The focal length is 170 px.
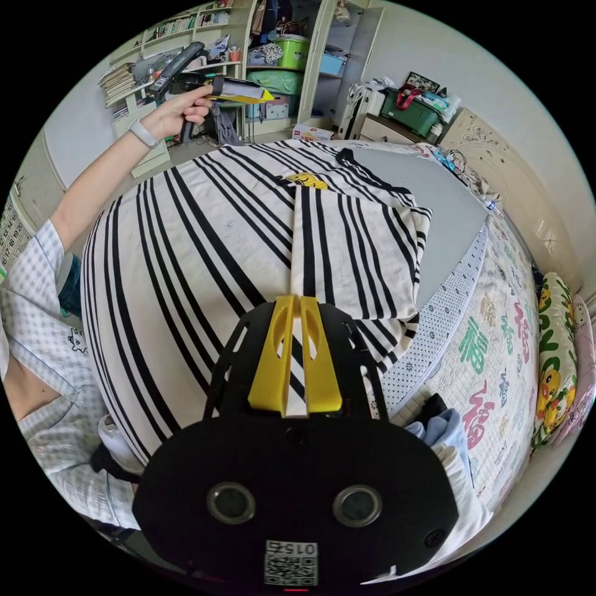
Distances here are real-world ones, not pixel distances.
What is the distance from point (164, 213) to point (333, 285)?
11.18 inches

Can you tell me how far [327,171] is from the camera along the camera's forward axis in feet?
0.973

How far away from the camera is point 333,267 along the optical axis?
0.693 feet

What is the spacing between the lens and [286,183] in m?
0.266

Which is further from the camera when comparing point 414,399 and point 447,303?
point 447,303

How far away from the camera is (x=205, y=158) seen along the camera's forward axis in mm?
294

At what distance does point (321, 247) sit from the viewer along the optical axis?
0.221m

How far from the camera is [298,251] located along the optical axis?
8.38 inches

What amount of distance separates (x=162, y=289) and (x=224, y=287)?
3.13 inches

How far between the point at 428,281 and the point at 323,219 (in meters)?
0.194

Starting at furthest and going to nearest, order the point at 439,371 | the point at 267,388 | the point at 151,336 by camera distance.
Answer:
the point at 439,371 → the point at 151,336 → the point at 267,388

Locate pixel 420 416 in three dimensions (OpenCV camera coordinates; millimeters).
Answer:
(153, 145, 159)

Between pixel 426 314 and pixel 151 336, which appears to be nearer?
pixel 151 336

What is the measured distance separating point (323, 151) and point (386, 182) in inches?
7.21

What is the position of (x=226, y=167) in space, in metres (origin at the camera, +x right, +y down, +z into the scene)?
(-0.146, -0.271, 0.277)

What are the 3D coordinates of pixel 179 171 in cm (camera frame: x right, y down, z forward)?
(-26.0, -28.3, 26.5)

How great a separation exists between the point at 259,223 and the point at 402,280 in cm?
21.5

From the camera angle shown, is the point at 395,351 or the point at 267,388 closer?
the point at 267,388

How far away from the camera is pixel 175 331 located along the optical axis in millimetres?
157

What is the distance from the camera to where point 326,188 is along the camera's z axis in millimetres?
278

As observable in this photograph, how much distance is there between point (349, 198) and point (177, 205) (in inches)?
11.58

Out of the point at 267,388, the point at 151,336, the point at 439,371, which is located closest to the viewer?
the point at 267,388

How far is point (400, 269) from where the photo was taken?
227 millimetres
